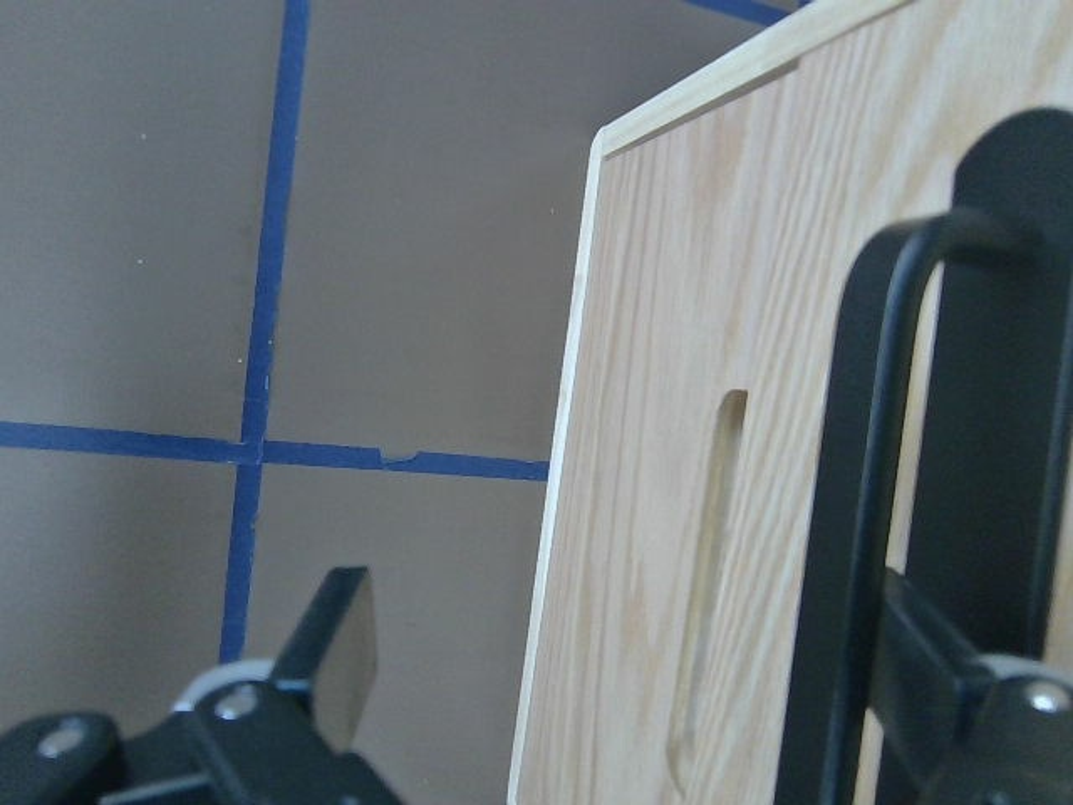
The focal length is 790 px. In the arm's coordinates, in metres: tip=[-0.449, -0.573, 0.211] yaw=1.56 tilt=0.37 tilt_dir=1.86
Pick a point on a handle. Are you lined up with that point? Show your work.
Handle: at (855, 505)
Going straight down, the gripper lands at: (426, 445)
Error right in the picture ≈ 0.029 m
Error up in the picture ≈ 0.023 m, after correcting for the viewing angle (in raw pixels, the point is below the landing spot)
Picture right, in the arm's axes = (cos(yaw), sin(yaw)) = (cos(1.56), sin(1.56)) = (0.011, 1.000)
Picture up, in the arm's axes = (-sin(yaw), cos(yaw)) = (-1.000, 0.011)
Move = error right × picture right + error up × picture up = 0.029 × (0.011, 1.000) + 0.023 × (-1.000, 0.011) = (-0.023, 0.029) m
Goal = tip + move = (-0.449, -0.573) + (-0.023, 0.029) = (-0.472, -0.544) m
Distance to move = √((-0.023)² + 0.029²) = 0.037 m
Lined up (within 0.02 m)? 0.037 ≥ 0.02, so no
